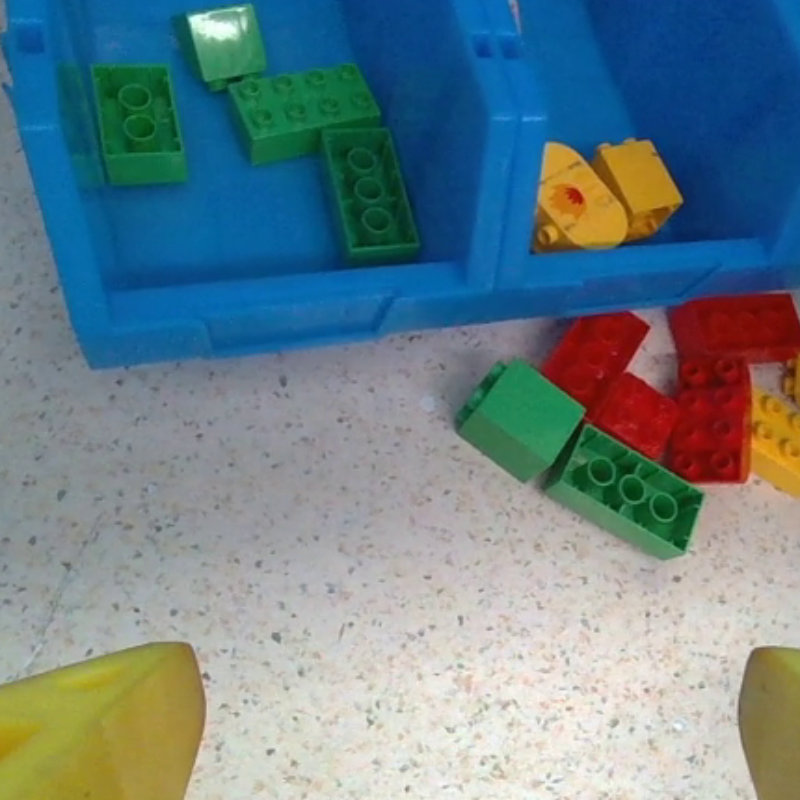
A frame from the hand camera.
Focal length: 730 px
Relative to the red plastic brick at (x=754, y=328), the green brick at (x=520, y=419) is, in the camera's directions, 12 cm left, 5 cm down and 7 cm back.
The yellow brick at (x=784, y=438) is out of line with the gripper, and to fix that it must be moved in the image to the left.
